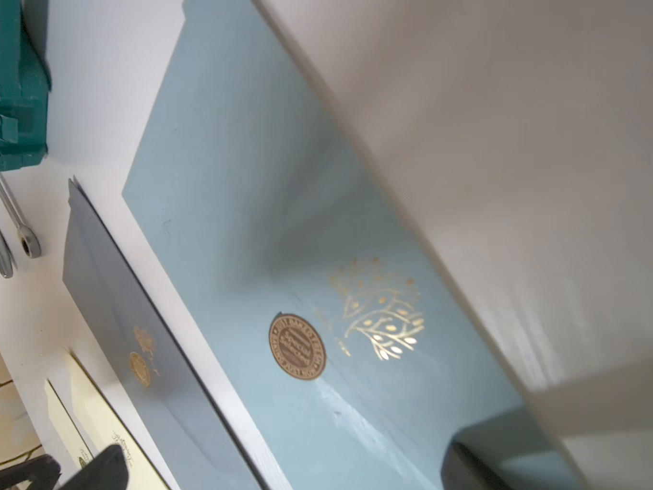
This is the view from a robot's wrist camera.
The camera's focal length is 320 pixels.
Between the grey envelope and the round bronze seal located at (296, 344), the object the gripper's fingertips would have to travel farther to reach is the grey envelope.
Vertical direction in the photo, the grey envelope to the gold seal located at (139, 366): up.
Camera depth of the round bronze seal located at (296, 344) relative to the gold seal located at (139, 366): closer.
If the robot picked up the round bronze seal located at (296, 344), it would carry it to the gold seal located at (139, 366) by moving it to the left in the frame.
